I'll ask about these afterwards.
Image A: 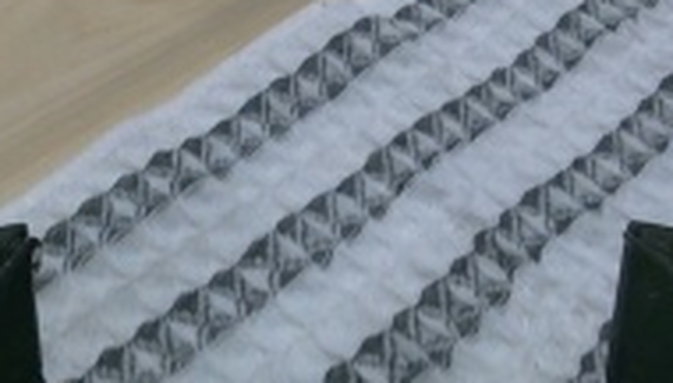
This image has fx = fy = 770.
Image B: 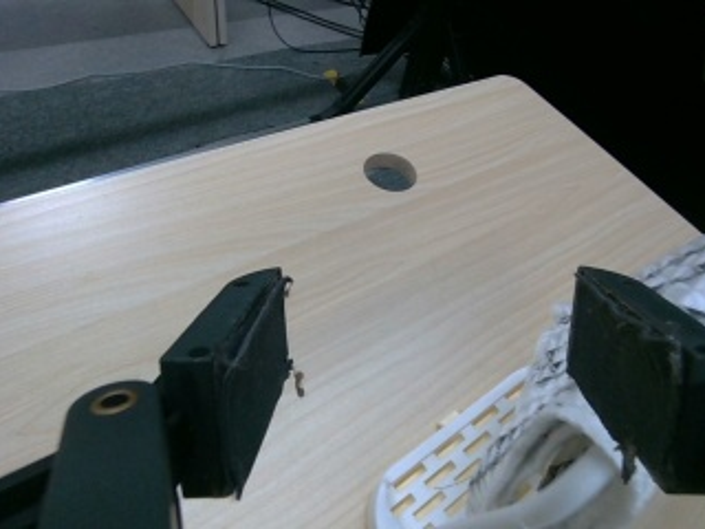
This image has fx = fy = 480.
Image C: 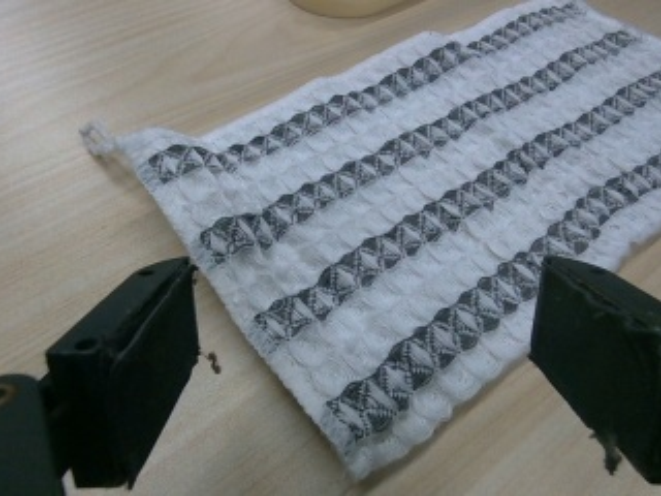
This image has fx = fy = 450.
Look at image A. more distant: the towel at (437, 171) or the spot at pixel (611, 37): The spot at pixel (611, 37).
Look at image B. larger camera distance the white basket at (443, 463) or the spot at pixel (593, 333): The white basket at (443, 463).
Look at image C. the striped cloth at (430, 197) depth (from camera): 17.3cm.
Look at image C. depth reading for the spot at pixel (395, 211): 16.7cm.
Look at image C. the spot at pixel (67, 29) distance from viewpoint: 22.1cm.
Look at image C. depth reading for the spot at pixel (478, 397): 12.8cm.
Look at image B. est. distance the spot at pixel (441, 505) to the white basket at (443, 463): 2.3cm.
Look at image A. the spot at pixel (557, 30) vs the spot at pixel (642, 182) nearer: The spot at pixel (642, 182).
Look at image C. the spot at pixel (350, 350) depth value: 13.3cm.
